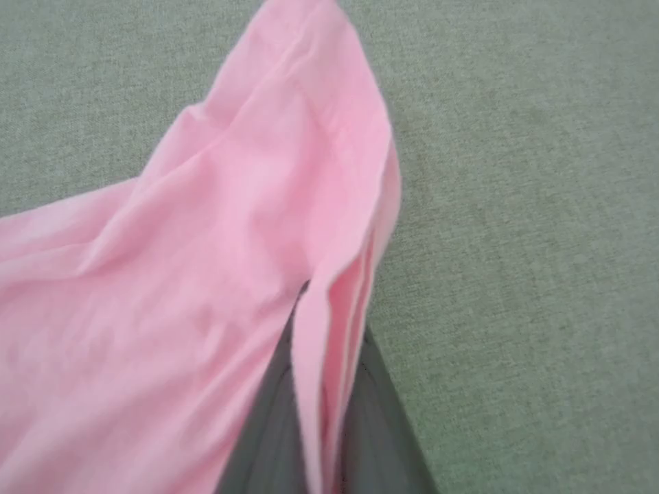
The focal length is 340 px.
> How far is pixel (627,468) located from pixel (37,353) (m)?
About 0.203 meters, straight-line.
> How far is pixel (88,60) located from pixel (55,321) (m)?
About 0.121 meters, straight-line.
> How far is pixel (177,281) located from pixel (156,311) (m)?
About 0.012 meters, straight-line.
